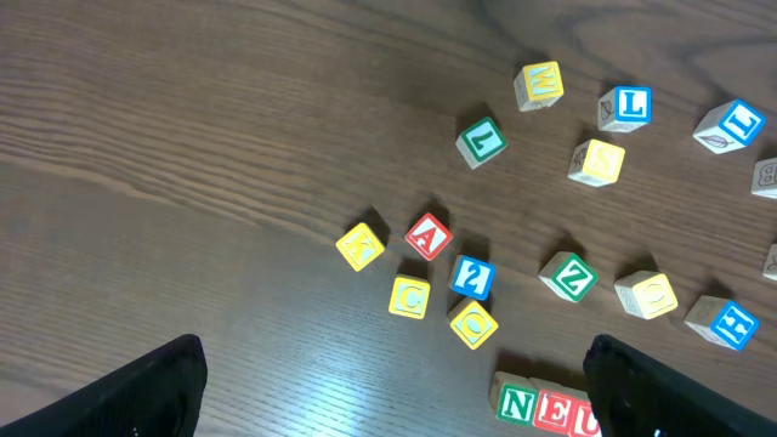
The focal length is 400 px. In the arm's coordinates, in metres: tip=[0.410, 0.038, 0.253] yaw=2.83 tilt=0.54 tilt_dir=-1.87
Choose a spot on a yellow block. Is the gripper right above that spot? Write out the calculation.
Yellow block: at (410, 289)
Going straight down, the gripper lands at: (391, 281)
Error right in the image ≈ 0.016 m
Error up in the image ≈ -0.004 m
Image right, in the arm's axes = (cos(yaw), sin(yaw)) = (cos(2.83), sin(2.83)) = (-0.952, 0.307)
Image up, in the arm's axes = (-sin(yaw), cos(yaw)) = (-0.307, -0.952)
Move = error right × image right + error up × image up = 0.016 × (-0.952, 0.307) + (-0.004) × (-0.307, -0.952) = (-0.014, 0.009) m
Target = tip + move = (0.410, 0.038) + (-0.014, 0.009) = (0.396, 0.047) m
Distance to move = √((-0.014)² + 0.009²) = 0.017 m
Lined up (within 0.02 m)? 0.017 < 0.02, so yes
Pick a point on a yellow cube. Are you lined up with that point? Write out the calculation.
Yellow cube: at (359, 247)
Going straight down, the gripper lands at: (391, 281)
Error right in the image ≈ -0.026 m
Error up in the image ≈ 0.031 m
Image right, in the arm's axes = (cos(yaw), sin(yaw)) = (cos(2.83), sin(2.83)) = (-0.952, 0.307)
Image up, in the arm's axes = (-sin(yaw), cos(yaw)) = (-0.307, -0.952)
Move = error right × image right + error up × image up = -0.026 × (-0.952, 0.307) + 0.031 × (-0.307, -0.952) = (0.015, -0.037) m
Target = tip + move = (0.410, 0.038) + (0.015, -0.037) = (0.425, 0.001) m
Distance to move = √(0.015² + (-0.037)²) = 0.040 m
Lined up (within 0.02 m)? 0.040 ≥ 0.02, so no
